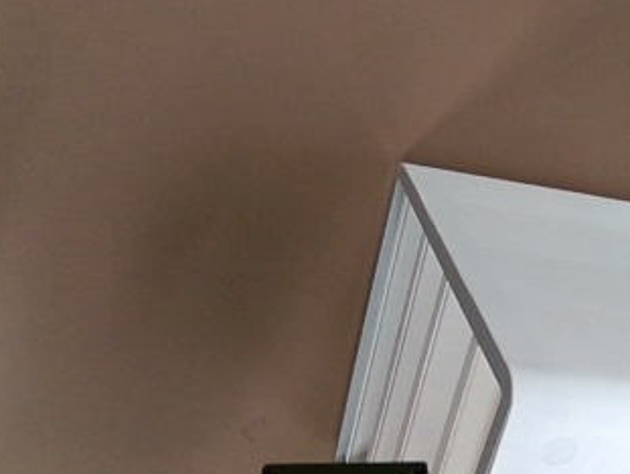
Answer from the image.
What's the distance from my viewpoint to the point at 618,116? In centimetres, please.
Along the camera's viewing axis, the point at 618,116 is 57.1 centimetres out.
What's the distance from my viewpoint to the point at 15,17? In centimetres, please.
In this image, the depth of the point at 15,17 is roughly 51.2 centimetres.
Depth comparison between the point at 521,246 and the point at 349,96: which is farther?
Comparing how far the point at 521,246 and the point at 349,96 are from the camera, the farther is the point at 349,96.
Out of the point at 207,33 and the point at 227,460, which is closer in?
Of the two, the point at 207,33 and the point at 227,460, the one nearest the camera is the point at 207,33.
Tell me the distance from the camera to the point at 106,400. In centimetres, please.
The point at 106,400 has a depth from the camera of 64.1 centimetres.
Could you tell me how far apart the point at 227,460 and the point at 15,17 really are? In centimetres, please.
A string stretched from the point at 227,460 to the point at 15,17 would measure 38.6 centimetres.
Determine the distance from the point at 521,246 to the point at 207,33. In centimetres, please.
The real-world distance between the point at 521,246 and the point at 207,33 is approximately 24.4 centimetres.
